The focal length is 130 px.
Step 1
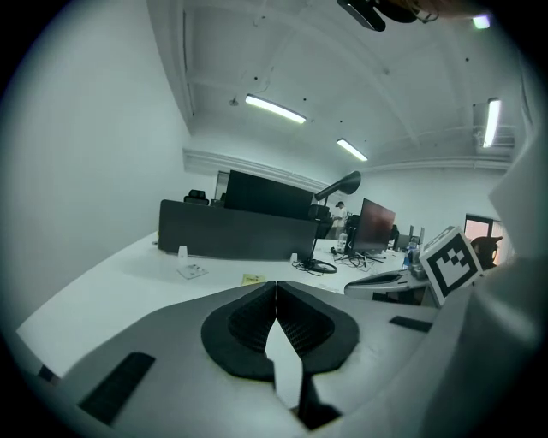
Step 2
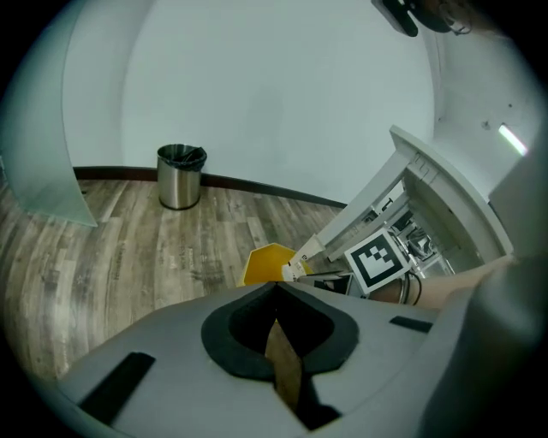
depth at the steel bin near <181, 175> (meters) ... 0.51
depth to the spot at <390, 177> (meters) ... 0.26
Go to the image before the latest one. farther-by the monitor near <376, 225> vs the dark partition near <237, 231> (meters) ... 0.24
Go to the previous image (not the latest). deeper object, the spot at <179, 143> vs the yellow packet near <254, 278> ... spot at <179, 143>
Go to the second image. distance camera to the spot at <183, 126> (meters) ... 0.54
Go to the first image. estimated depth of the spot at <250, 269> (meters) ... 0.56
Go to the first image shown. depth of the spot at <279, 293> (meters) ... 0.10
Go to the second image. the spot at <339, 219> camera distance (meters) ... 0.40
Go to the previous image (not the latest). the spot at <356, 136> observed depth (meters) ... 2.83
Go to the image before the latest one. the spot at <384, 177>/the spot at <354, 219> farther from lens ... spot at <384, 177>
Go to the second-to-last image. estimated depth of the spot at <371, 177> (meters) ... 3.49
